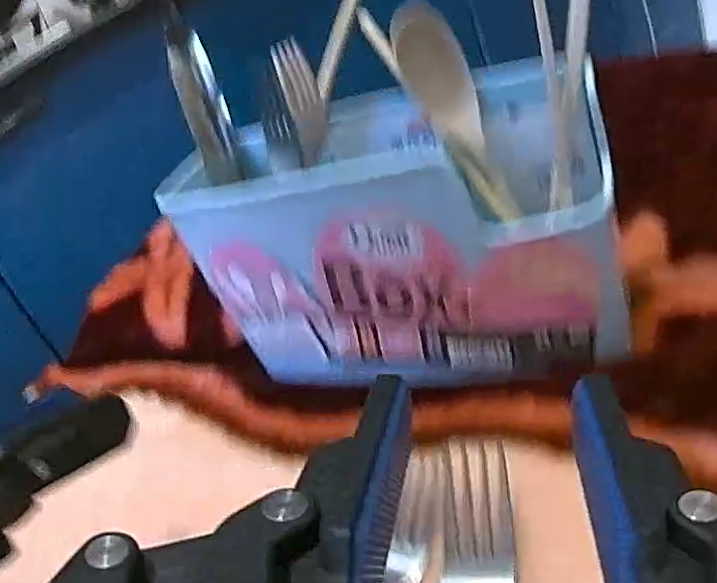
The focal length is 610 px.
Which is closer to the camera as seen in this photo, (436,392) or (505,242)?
(505,242)

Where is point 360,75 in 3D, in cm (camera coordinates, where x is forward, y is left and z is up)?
(89.6, 0.5, 32.9)

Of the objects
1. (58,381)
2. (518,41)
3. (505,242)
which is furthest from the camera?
(518,41)

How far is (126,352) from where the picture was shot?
39.5 centimetres

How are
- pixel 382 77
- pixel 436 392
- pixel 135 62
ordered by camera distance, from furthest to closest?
pixel 382 77 → pixel 135 62 → pixel 436 392

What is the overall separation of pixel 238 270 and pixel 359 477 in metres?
0.187

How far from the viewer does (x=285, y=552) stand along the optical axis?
7.7cm

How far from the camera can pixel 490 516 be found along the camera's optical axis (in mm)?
201

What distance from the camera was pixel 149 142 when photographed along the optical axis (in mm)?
772

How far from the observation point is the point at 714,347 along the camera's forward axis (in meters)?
0.211

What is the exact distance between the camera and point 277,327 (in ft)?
0.933

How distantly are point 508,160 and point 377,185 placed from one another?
0.074 meters

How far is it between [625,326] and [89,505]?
0.924ft

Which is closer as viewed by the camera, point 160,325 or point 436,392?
point 436,392

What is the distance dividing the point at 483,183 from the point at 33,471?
0.198m

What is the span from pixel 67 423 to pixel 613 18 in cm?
131.1

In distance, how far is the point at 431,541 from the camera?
206mm

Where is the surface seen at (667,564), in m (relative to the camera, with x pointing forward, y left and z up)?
(0.067, -0.038, -0.037)

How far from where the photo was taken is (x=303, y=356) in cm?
29.0

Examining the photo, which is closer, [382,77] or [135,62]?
[135,62]

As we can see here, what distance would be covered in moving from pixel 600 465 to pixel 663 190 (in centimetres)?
25.7

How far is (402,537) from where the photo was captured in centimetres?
21.1

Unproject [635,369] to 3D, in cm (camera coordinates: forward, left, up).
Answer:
(22.3, -10.9, -3.3)
